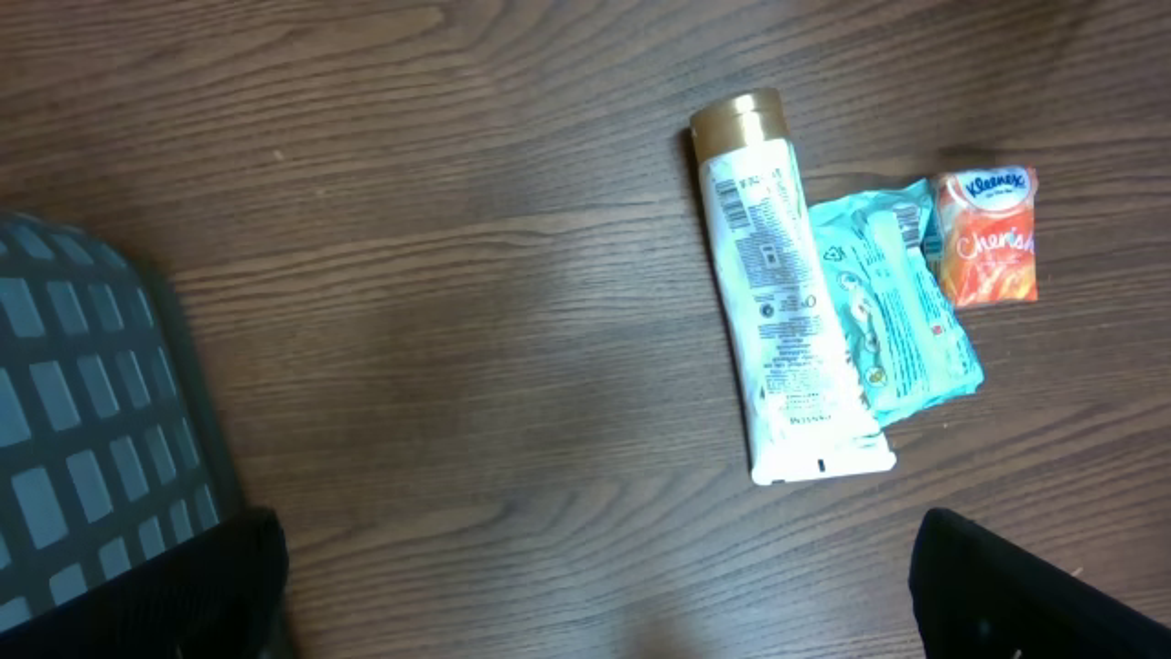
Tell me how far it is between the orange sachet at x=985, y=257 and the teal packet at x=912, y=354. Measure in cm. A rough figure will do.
About 6 cm.
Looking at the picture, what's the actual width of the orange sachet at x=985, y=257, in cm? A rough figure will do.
About 5 cm.
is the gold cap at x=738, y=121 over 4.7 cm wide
No.
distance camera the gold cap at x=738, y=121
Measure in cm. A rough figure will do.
About 29 cm.
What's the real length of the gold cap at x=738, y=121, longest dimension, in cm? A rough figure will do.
About 4 cm.
